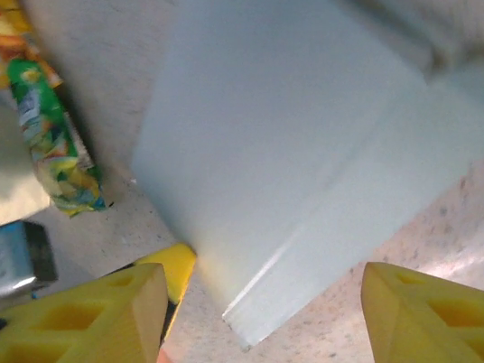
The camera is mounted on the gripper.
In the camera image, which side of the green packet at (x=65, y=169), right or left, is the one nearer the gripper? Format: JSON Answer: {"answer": "right"}
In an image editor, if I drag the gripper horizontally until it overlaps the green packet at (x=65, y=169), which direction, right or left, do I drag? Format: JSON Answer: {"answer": "left"}
